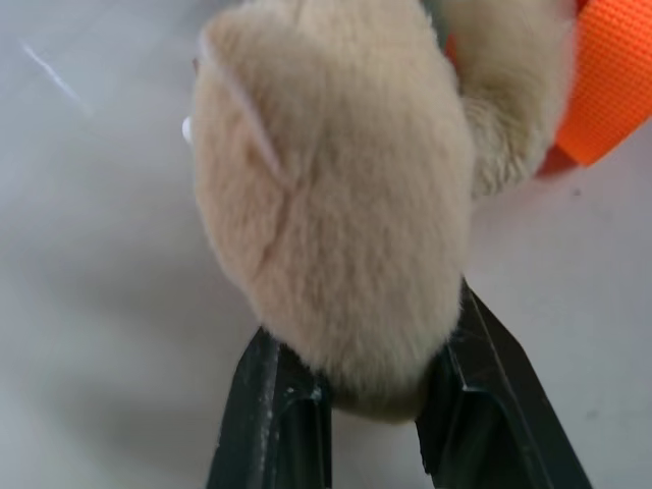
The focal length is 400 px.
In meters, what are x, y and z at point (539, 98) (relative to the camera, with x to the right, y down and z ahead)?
(0.040, -0.028, 0.075)

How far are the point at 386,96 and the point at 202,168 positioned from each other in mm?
29

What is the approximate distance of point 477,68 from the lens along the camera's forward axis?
2.87 inches

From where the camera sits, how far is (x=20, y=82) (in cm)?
18.7

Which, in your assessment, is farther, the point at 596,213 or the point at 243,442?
the point at 596,213

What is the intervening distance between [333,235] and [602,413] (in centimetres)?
9.7

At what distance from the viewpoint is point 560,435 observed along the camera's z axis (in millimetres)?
56

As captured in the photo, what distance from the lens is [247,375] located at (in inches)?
2.32

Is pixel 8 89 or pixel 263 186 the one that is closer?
pixel 263 186

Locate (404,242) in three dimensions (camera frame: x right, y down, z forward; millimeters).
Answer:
(11, 0, 54)

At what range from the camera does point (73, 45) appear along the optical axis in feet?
0.64

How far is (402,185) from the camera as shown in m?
0.05

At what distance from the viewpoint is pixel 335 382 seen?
6.1cm

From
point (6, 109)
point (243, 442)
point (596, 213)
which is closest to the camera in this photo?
point (243, 442)

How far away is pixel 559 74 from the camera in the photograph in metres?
0.08

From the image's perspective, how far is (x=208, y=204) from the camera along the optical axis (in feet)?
0.20

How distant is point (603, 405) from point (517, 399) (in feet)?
0.22

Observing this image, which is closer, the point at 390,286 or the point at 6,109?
the point at 390,286

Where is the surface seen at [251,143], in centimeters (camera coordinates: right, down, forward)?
(-1.0, -1.4, 5.6)

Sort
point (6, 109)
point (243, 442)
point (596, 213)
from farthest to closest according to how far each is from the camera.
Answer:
point (6, 109) → point (596, 213) → point (243, 442)

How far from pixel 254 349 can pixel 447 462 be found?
0.119ft

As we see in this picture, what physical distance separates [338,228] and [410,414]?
0.03m
